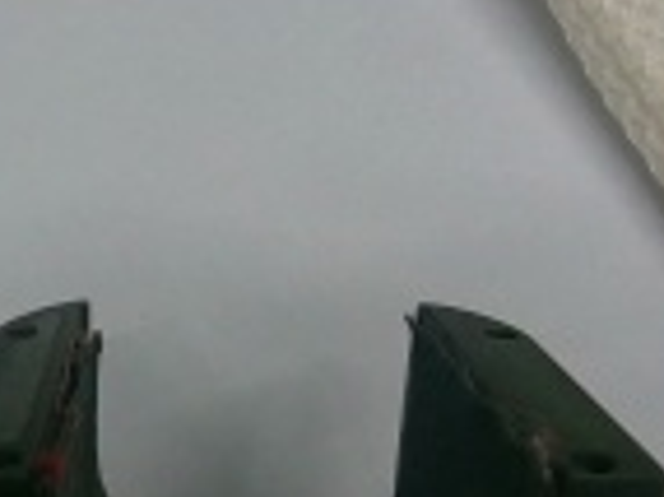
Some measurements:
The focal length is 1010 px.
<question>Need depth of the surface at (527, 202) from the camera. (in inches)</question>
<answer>Estimated at 6.2 in.</answer>
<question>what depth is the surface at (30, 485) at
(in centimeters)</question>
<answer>I'd estimate 6.9 cm.</answer>
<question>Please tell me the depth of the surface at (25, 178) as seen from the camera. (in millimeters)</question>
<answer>Around 143 mm.</answer>
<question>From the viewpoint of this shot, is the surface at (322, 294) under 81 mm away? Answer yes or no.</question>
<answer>No.</answer>
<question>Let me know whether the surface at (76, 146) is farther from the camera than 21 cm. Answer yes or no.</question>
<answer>No.</answer>
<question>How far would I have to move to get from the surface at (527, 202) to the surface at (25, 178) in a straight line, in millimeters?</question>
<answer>Roughly 74 mm.</answer>
